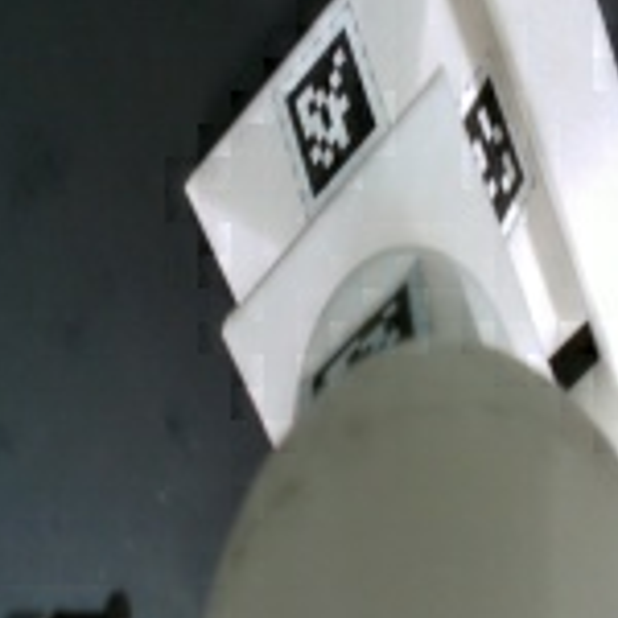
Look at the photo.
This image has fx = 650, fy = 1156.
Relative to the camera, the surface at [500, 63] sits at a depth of 18.2cm.
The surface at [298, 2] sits 19.0cm from the camera.
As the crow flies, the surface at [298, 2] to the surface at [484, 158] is 6.0cm.
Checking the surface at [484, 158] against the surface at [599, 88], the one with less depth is the surface at [599, 88].
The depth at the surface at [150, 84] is 19.7cm.
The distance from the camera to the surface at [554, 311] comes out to 19.5cm.
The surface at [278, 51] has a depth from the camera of 19.3cm.
